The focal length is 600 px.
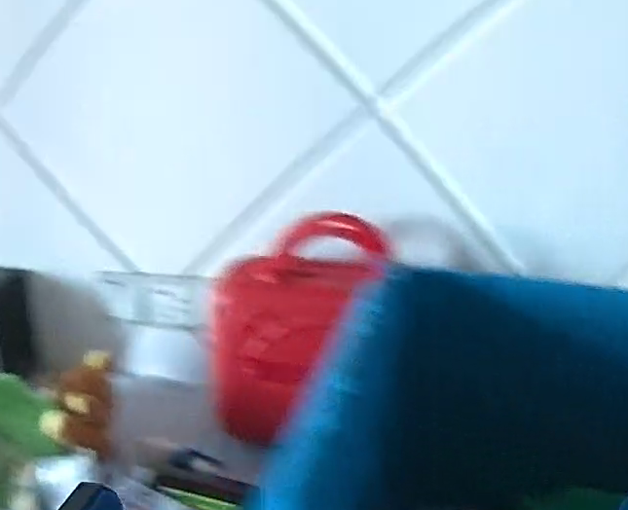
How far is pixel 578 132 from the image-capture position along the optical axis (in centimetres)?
73.0

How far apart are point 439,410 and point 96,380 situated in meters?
0.418

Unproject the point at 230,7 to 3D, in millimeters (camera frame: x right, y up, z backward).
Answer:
(-116, 330, -749)

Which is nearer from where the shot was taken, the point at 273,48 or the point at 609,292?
the point at 609,292

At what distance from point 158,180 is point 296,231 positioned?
0.789ft

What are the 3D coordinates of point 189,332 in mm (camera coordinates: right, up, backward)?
(-188, -114, -887)

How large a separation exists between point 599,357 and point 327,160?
1.410ft

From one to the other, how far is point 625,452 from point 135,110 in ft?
2.464

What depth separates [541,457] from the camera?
56.1 cm

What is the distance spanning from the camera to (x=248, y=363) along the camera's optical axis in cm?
70.3

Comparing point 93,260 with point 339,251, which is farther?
point 93,260

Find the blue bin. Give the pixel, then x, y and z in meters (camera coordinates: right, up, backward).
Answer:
(577, 369), at (0.255, -0.108, -0.535)

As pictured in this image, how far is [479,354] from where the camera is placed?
55.8cm

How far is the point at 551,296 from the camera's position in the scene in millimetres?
529

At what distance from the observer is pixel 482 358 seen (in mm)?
557

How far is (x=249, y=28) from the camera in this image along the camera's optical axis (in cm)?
75.4

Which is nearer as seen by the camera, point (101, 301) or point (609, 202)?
point (609, 202)

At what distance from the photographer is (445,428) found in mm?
581
